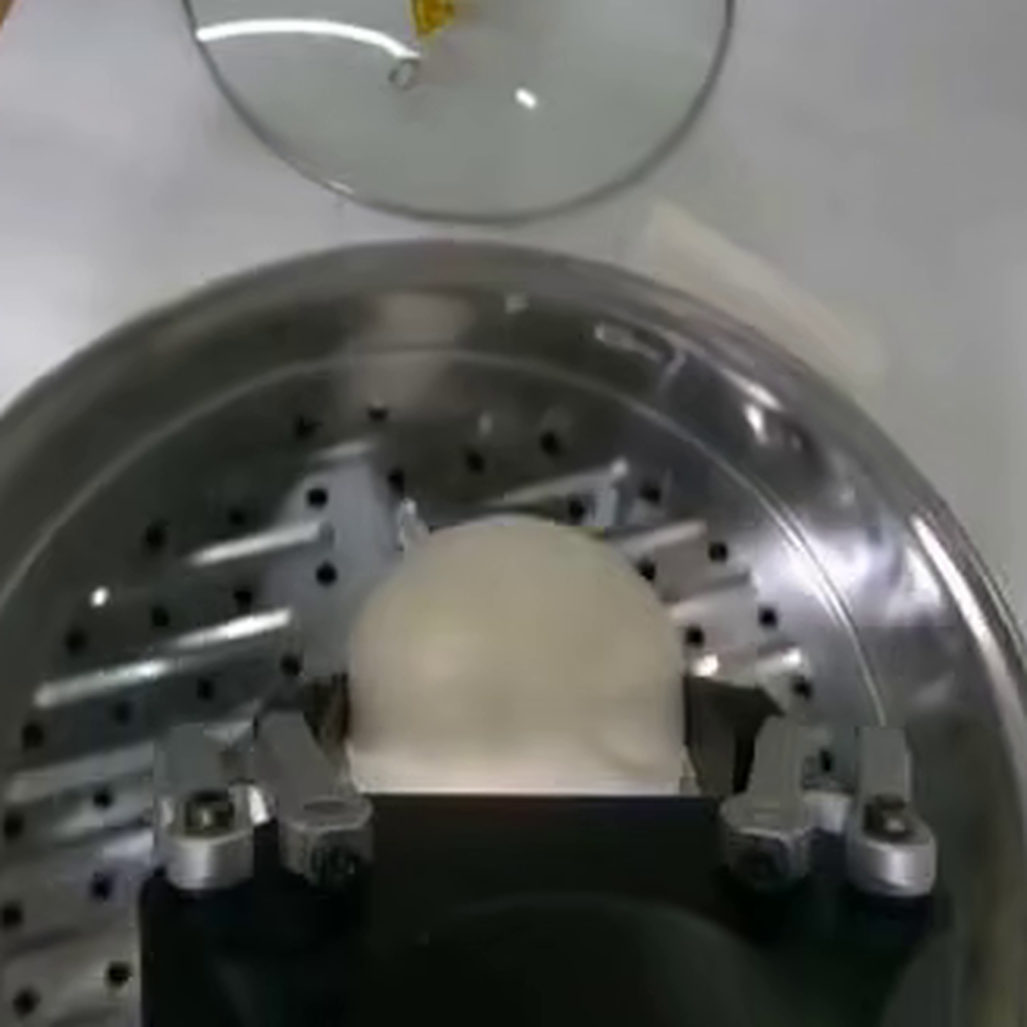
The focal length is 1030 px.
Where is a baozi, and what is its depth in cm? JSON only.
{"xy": [511, 659], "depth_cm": 22.7}
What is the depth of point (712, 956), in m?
0.131
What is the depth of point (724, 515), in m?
0.319
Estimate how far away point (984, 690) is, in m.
0.242
